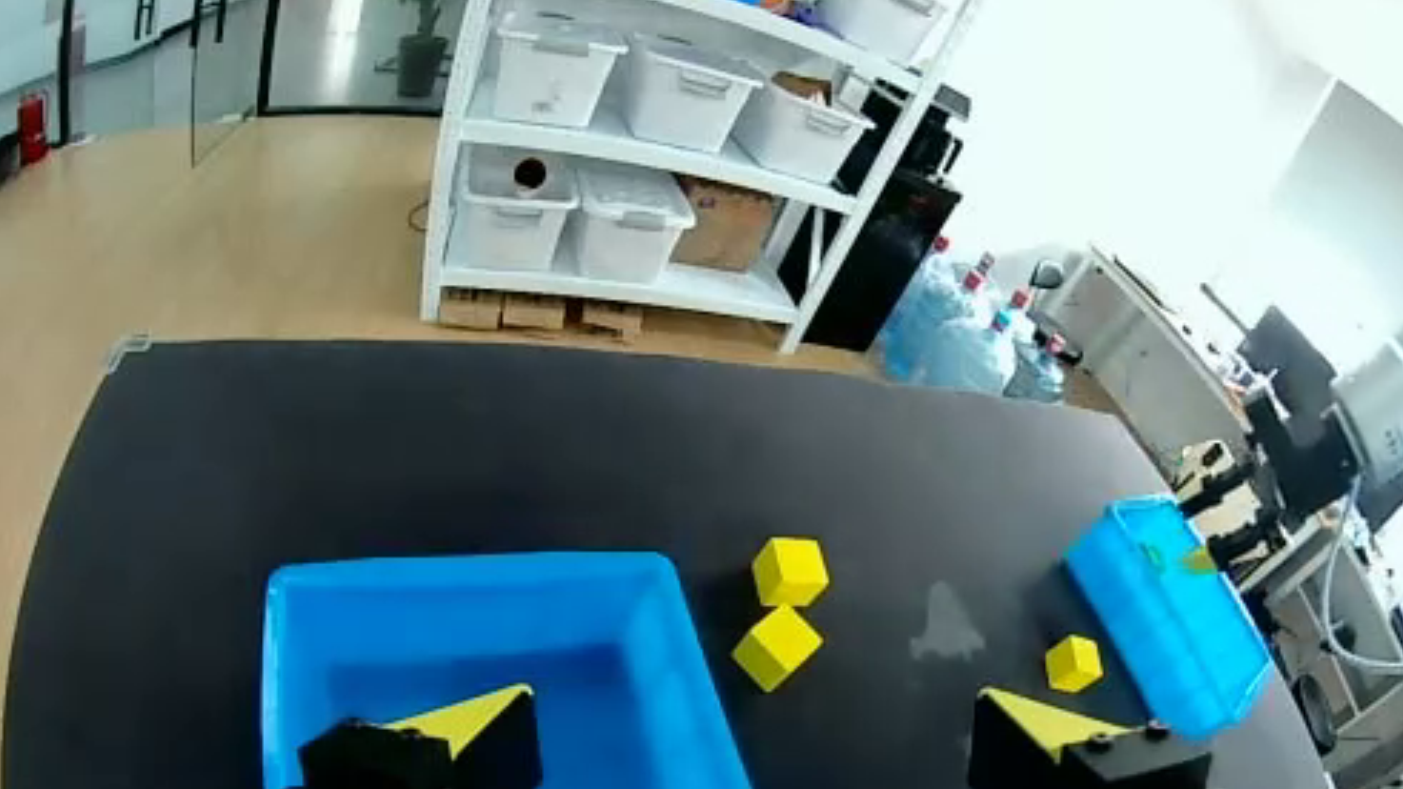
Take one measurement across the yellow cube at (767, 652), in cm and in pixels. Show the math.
True size ≈ 4.1 cm
Edge pixels: (746, 672), (804, 621)
Size in the image = √((804 − 746)² + (672 − 621)²) = 77 px
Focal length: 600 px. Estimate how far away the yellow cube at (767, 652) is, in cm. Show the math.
Depth = focal length × true size / size in the image = 600 × 4.1 / 77 = 31.9 cm
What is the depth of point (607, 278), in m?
1.507
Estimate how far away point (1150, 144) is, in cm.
225.8
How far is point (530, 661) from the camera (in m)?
0.265
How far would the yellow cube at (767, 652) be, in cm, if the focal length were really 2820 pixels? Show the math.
Depth = focal length × true size / size in the image = 2820 × 4.1 / 77 = 150.2 cm
